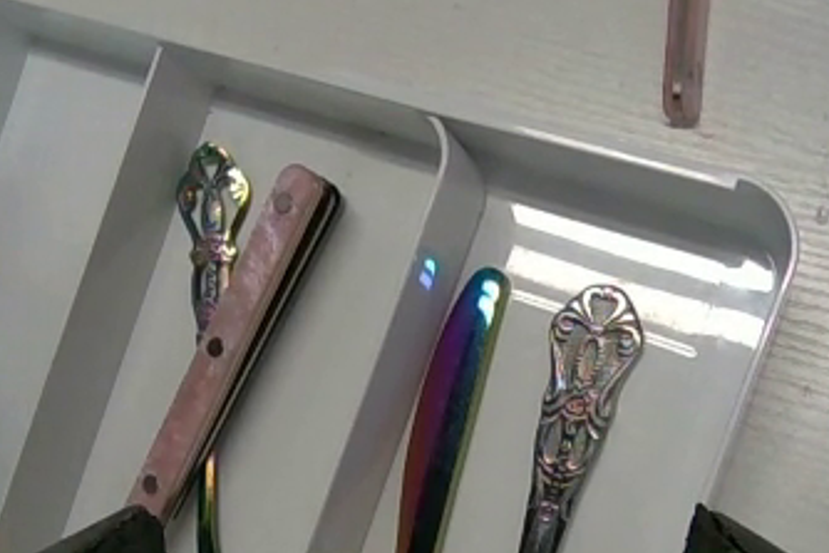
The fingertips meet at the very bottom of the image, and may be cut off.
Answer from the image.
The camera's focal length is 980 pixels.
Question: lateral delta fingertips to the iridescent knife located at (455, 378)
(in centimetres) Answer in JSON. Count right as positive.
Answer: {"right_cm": 0.3}

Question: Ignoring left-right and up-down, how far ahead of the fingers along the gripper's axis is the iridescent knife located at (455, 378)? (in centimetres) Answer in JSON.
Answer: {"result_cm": 10.9}

